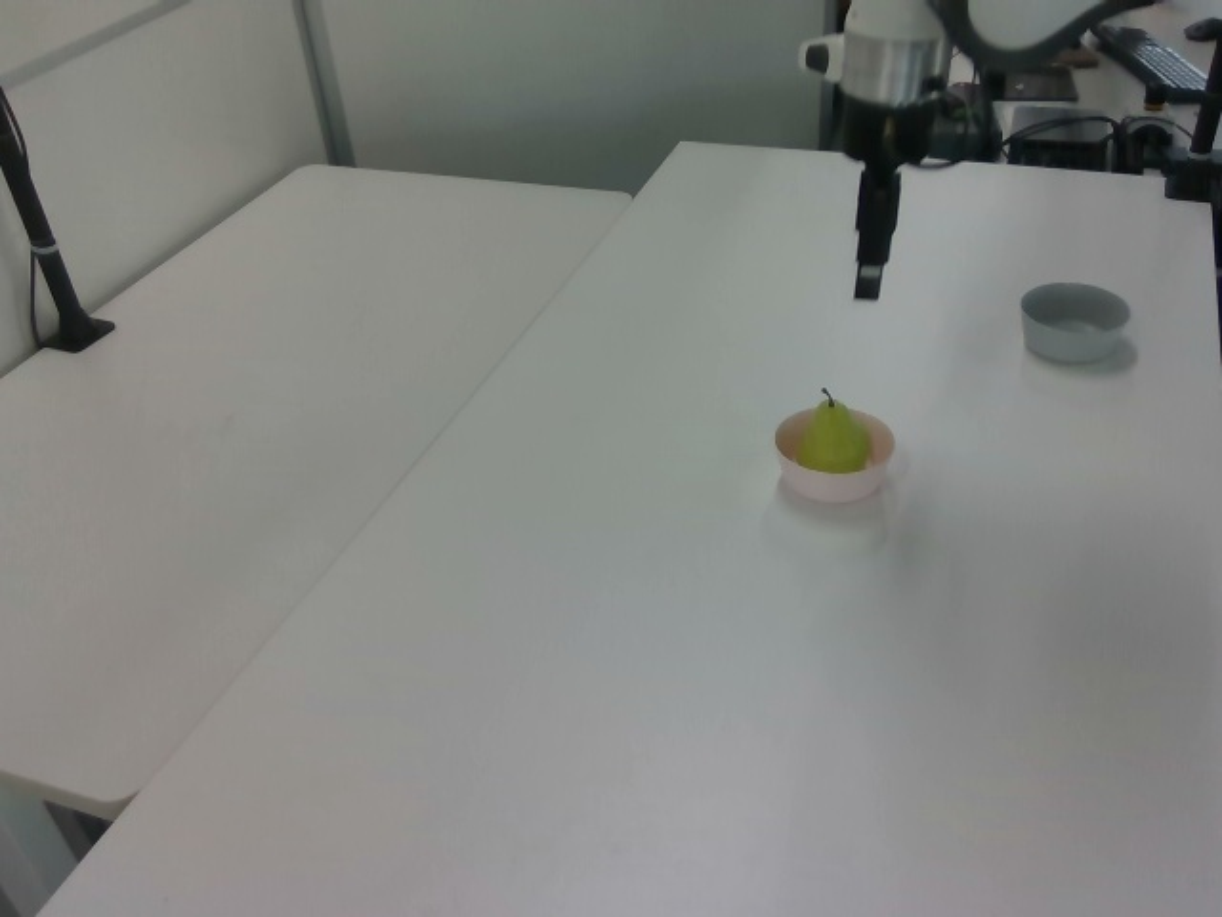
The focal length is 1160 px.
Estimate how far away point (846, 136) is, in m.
0.97
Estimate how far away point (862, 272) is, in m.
1.00
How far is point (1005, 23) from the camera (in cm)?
78.7
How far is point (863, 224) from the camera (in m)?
0.96
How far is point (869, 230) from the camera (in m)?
0.96
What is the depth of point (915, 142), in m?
0.95
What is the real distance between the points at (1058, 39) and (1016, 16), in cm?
3.6
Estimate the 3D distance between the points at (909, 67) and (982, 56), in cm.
9.8
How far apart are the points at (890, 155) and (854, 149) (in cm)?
3.1
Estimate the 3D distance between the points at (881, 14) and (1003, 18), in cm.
13.3
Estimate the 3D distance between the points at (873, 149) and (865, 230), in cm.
6.6
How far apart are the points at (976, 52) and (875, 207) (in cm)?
16.1
